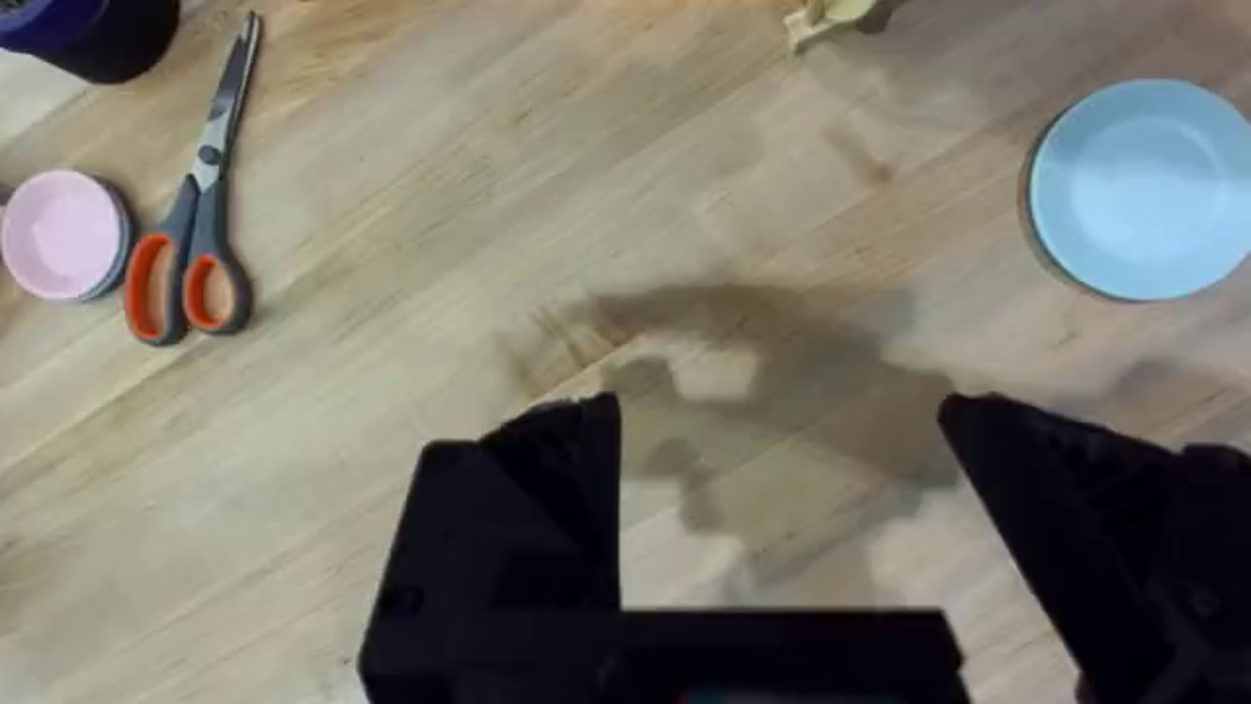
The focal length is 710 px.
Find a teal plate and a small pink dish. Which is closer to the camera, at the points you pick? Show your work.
Teal plate: pixel (1140, 175), depth ≈ 36.9 cm
Small pink dish: pixel (63, 218), depth ≈ 44.0 cm
Compare the depths: 36.9 < 44.0
Closer to the camera: teal plate
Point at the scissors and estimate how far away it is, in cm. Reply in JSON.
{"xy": [184, 255], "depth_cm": 43.2}
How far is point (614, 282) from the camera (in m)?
0.408
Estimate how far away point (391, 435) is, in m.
0.424
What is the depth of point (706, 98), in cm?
40.4
